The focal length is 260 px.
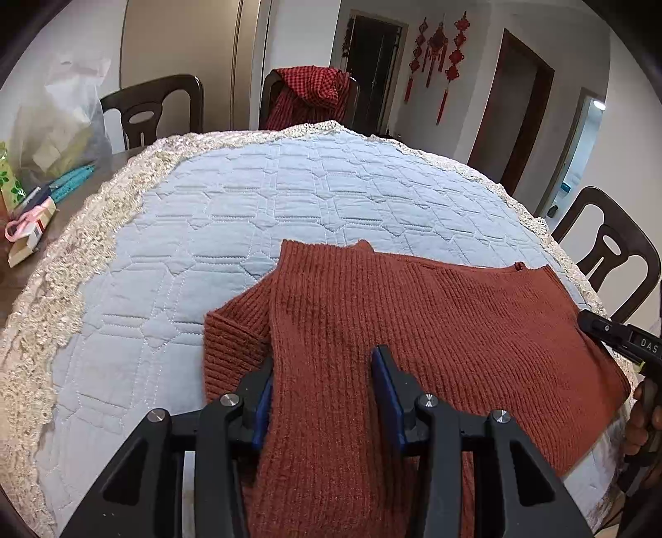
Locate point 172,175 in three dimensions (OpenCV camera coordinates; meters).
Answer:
(-0.211, -0.149, 0.279)

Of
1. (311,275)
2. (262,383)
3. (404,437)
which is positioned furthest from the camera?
(311,275)

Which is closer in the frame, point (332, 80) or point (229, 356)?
point (229, 356)

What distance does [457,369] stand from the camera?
12.3cm

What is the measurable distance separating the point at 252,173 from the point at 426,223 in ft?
0.73

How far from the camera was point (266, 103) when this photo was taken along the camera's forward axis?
2.768ft

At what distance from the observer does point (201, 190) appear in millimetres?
253

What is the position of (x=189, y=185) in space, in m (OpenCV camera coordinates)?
(-0.168, -0.120, 0.262)

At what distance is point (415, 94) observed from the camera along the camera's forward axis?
2375mm

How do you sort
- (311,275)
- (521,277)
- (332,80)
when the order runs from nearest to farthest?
(311,275) → (521,277) → (332,80)

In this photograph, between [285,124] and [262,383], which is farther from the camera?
[285,124]

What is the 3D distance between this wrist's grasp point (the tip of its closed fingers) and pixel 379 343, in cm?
2.8

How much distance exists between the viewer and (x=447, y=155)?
6.807 feet

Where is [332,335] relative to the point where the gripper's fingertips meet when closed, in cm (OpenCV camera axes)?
(0.3, -0.8, -0.2)

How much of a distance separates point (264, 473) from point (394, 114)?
3841 mm

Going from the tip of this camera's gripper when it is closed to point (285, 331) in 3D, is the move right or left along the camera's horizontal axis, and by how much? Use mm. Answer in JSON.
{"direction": "left", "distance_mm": 20}

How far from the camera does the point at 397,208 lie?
0.28 metres

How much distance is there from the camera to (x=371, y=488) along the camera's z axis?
0.08 meters

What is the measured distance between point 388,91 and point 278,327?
3.86 m

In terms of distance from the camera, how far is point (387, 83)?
8.796ft

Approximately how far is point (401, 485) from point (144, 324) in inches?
6.63

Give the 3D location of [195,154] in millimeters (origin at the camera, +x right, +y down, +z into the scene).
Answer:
(-214, -209, 335)

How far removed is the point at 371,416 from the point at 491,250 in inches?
9.97

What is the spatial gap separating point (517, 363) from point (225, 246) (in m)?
0.23

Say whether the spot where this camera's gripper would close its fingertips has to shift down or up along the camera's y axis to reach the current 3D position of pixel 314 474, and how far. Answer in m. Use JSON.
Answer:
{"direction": "down", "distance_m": 0.038}

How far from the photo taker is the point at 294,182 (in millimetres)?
288
